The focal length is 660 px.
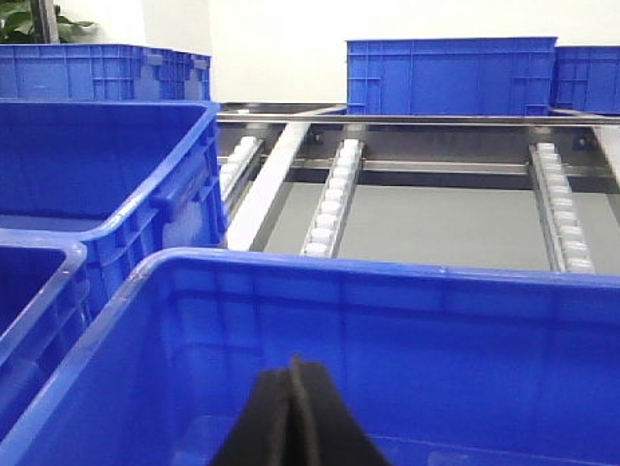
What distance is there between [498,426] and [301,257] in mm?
195

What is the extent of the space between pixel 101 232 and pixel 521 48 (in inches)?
45.11

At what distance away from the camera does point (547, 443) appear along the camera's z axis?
1.640 feet

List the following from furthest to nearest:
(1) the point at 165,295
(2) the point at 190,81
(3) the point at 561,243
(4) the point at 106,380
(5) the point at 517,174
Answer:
(2) the point at 190,81, (5) the point at 517,174, (3) the point at 561,243, (1) the point at 165,295, (4) the point at 106,380

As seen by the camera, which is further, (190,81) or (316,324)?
(190,81)

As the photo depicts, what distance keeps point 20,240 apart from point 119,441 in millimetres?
186

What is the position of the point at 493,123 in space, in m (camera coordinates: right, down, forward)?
(0.295, -0.176, 1.085)

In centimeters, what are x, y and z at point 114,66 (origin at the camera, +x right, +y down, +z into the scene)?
(-46.2, -39.4, 154.4)

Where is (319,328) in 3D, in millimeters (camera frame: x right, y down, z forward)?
(7, 71, 486)

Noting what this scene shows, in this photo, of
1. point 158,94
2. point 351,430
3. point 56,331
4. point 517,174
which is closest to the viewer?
point 351,430

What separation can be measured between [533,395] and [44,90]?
1.47 m

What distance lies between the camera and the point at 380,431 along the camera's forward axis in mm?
527

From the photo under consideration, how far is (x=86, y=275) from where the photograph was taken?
0.49m

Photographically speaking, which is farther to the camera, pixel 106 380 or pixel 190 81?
pixel 190 81

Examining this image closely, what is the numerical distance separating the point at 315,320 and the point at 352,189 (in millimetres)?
515

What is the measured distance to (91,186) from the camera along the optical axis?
0.85m

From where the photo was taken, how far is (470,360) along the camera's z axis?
1.553ft

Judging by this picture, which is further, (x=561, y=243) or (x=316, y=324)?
(x=561, y=243)

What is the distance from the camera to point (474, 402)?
49.2cm

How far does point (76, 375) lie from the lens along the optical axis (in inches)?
14.73

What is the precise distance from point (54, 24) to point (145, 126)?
154.2cm

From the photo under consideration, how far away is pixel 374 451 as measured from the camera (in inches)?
3.36

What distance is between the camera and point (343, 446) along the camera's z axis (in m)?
0.09
